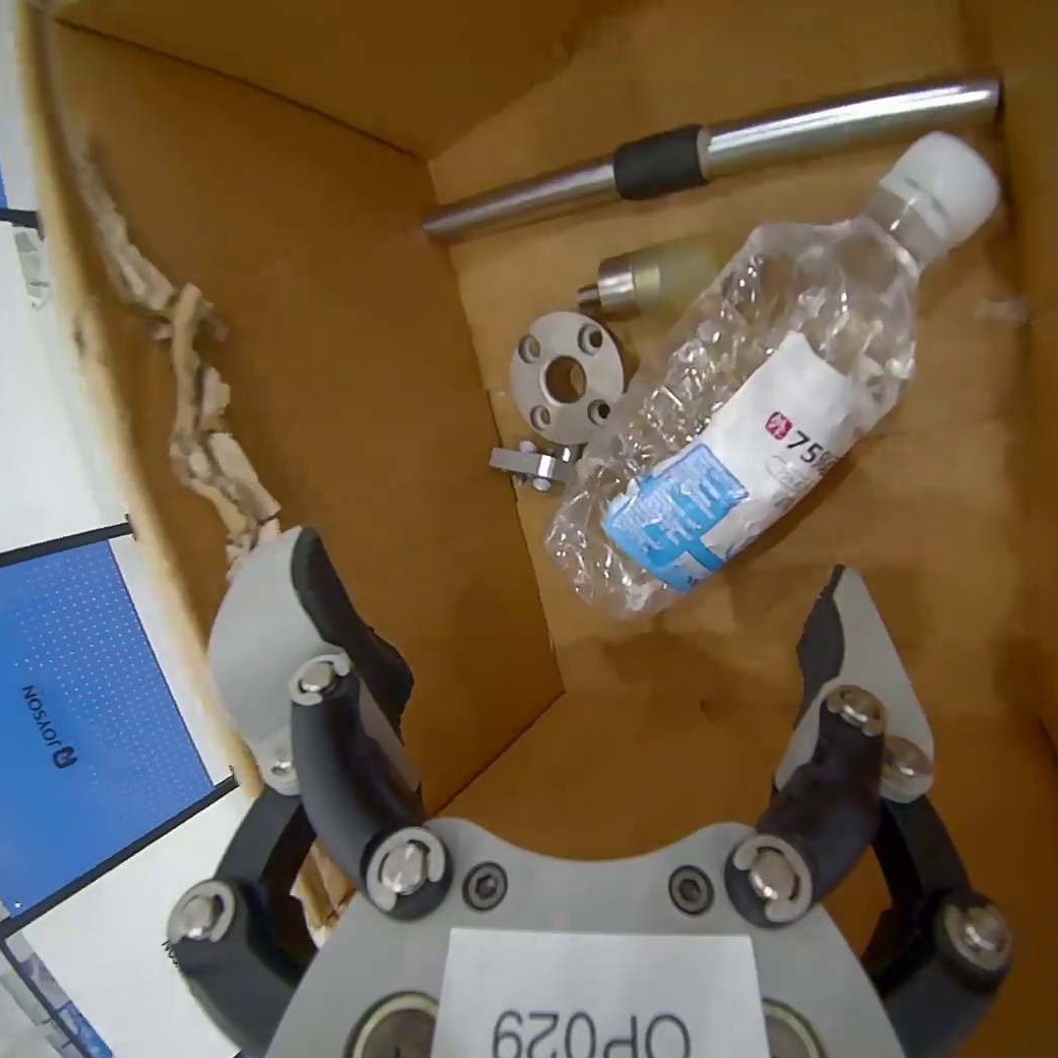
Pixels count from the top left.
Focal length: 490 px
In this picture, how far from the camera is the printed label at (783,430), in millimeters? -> roughly 149 mm
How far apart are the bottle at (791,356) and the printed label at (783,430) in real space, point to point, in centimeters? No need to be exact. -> roughly 2 cm
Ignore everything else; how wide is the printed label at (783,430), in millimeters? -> roughly 37 mm
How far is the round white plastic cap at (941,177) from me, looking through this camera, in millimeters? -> roughly 136 mm
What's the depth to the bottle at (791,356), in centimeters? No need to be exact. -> roughly 15 cm
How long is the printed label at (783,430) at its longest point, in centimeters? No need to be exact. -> roughly 9 cm
